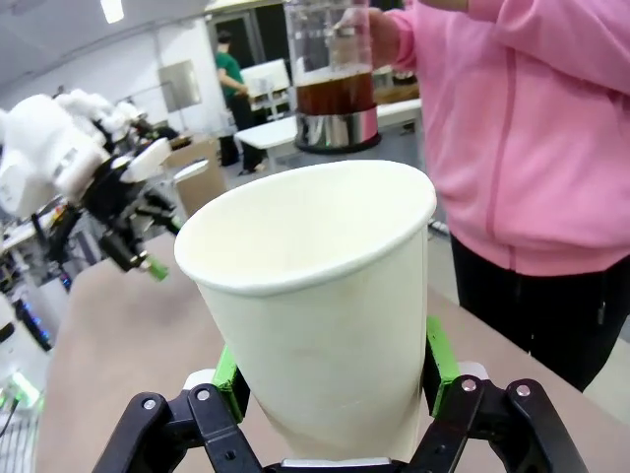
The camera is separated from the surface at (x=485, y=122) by 13.9 inches.
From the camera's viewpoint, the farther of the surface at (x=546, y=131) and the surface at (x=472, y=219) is the surface at (x=472, y=219).
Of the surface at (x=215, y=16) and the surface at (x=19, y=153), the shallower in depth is the surface at (x=19, y=153).
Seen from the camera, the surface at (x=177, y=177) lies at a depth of 22.9 inches.
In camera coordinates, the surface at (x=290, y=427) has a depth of 4.1 inches.
